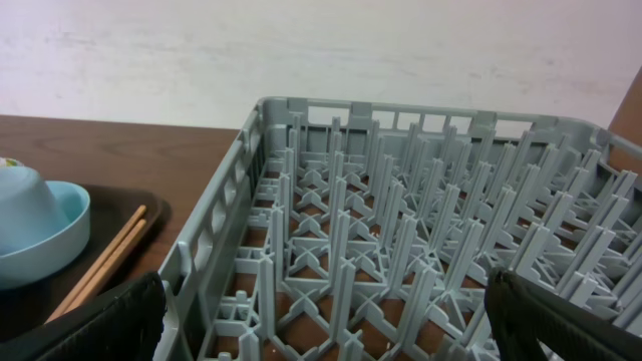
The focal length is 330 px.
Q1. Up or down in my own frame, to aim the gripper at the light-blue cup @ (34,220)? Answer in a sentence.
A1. For pointing at the light-blue cup @ (34,220), the required vertical shift in the gripper's frame is down.

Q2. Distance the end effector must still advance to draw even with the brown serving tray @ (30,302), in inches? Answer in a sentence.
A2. The approach depth from the fingertips to the brown serving tray @ (30,302) is about 5.1 inches.

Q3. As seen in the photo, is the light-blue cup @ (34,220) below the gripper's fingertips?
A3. No.

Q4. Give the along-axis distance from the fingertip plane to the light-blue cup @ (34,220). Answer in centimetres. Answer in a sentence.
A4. The approach-axis offset between the TCP and the light-blue cup @ (34,220) is 15.9 centimetres.

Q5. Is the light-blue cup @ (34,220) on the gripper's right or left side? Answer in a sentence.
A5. With the gripper as reference, the light-blue cup @ (34,220) sits to the left.

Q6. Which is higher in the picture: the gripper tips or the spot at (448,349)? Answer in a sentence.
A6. In the picture, the gripper tips appear higher than the spot at (448,349).

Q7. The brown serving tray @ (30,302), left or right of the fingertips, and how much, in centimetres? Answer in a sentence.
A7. Centering the tool tip on the brown serving tray @ (30,302) calls for a sideways translation of 24.2 centimetres to the left.

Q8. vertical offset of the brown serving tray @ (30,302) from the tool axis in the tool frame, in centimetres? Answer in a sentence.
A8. For the arm to point straight at the brown serving tray @ (30,302), its up/down shift in the gripper's own frame is 13.5 centimetres down.

